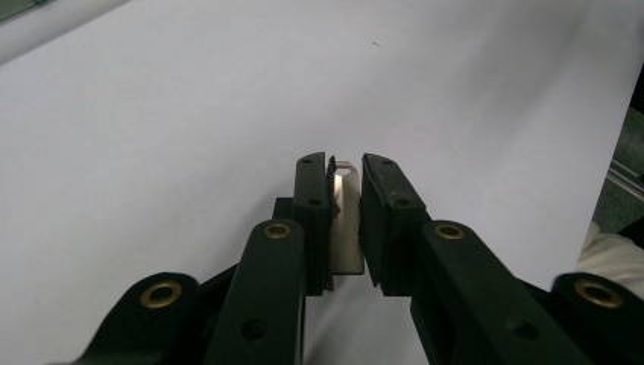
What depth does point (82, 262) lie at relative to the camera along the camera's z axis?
0.10 meters

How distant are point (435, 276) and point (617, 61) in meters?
0.21

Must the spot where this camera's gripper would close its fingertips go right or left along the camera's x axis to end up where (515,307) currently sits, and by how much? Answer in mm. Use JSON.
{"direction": "right", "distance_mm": 21}

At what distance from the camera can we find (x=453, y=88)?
16.0cm

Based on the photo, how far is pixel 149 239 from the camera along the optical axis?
10.9 centimetres

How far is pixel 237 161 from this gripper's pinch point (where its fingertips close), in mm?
45

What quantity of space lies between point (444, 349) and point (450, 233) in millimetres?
24

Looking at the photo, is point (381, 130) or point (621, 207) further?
point (621, 207)

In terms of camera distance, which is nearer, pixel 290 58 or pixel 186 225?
pixel 186 225

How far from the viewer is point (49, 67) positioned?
0.13m

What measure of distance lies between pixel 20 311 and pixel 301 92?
121 mm

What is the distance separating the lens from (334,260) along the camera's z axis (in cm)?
9.4

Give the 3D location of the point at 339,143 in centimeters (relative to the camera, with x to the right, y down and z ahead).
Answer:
(0.7, -1.6, 13.6)

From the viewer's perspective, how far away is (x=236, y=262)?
0.358 ft

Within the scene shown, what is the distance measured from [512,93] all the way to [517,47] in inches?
1.44

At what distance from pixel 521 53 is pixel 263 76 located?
14.2 cm

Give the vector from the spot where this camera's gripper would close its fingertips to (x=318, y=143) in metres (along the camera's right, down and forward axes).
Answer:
(-0.011, -0.018, 0.023)

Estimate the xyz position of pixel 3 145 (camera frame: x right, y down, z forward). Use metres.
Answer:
(-0.113, -0.013, 0.116)

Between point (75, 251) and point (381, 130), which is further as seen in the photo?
point (381, 130)

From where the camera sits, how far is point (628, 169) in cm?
109.1

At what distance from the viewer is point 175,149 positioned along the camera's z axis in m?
0.12

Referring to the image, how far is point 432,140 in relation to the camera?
0.14m

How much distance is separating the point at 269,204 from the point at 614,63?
21.4 cm

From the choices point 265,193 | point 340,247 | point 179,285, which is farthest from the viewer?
point 265,193

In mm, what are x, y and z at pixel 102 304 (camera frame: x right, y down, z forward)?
(-66, 37, 98)

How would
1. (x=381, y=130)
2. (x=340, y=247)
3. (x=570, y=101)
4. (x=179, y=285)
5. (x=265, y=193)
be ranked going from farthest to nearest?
(x=570, y=101)
(x=381, y=130)
(x=265, y=193)
(x=340, y=247)
(x=179, y=285)

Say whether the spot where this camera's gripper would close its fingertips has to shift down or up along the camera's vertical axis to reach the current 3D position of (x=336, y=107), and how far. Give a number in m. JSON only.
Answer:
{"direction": "up", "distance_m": 0.035}
